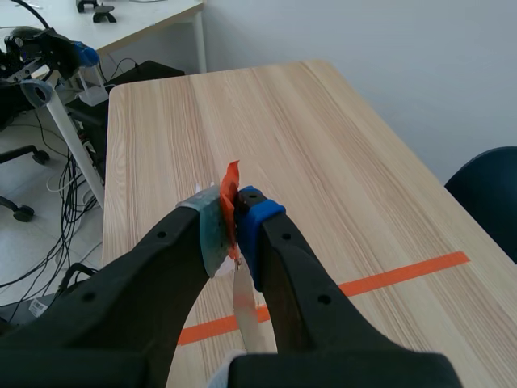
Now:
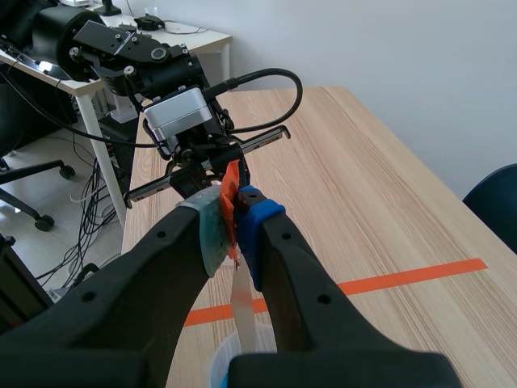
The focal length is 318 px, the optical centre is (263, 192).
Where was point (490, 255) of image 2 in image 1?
[473, 246]
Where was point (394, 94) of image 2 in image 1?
[378, 64]
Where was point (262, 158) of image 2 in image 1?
[241, 149]
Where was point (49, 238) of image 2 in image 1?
[31, 229]
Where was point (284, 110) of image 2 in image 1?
[263, 92]
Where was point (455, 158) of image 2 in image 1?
[439, 129]
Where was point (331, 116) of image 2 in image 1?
[313, 97]
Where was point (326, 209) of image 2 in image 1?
[310, 207]
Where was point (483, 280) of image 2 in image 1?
[465, 275]
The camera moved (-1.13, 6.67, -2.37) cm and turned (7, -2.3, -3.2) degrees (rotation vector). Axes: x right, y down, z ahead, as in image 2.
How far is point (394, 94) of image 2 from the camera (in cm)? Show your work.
Match in image 1: (378, 64)
Lens distortion: small
Without the rotation = (378, 64) rotated by (-7, 2.3, 3.2) degrees = (394, 112)
Disparity in y = 112 - 94 = 18 px
Pixels from centre = 112 - 192 = -80 px
Depth = (focal length * move down - pixels from centre * move ahead) / disparity = (318 * 6.67 - (-80) * (-2.37)) / 18 = (2121.06 - 189.6) / 18 = 1931.46 / 18 = 107.3 cm
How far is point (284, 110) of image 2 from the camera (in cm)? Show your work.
Match in image 1: (263, 92)
Lens distortion: small
Without the rotation = (263, 92) rotated by (-7, 2.3, 3.2) degrees = (280, 134)
Disparity in y = 134 - 110 = 24 px
Pixels from centre = 134 - 192 = -58 px
Depth = (focal length * move down - pixels from centre * move ahead) / disparity = (318 * 6.67 - (-58) * (-2.37)) / 24 = (2121.06 - 137.46) / 24 = 1983.6 / 24 = 82.6 cm
